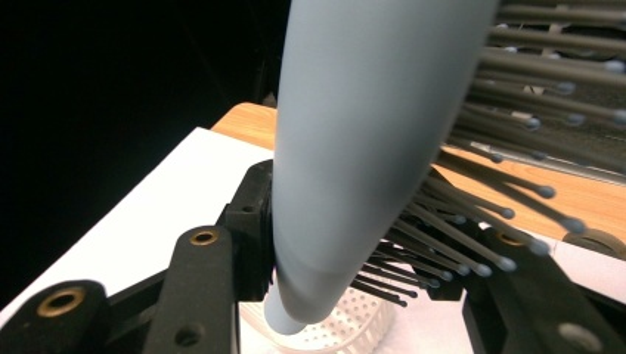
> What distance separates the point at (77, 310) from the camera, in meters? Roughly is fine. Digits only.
0.05
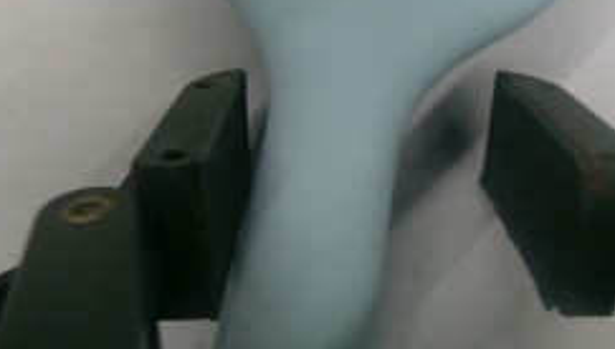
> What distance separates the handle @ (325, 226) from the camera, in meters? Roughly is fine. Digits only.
0.08
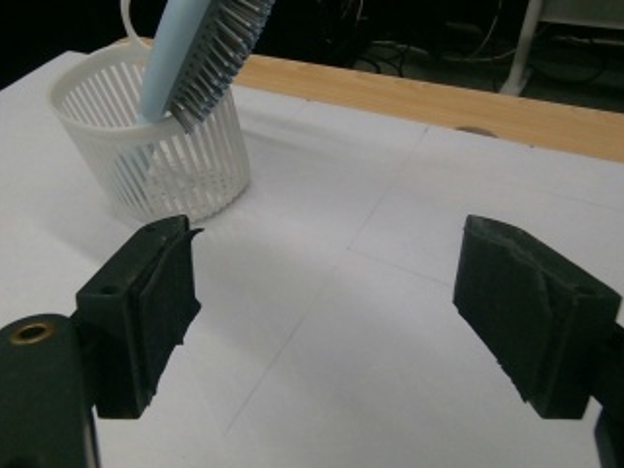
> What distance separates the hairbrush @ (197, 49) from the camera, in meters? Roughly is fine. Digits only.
0.20
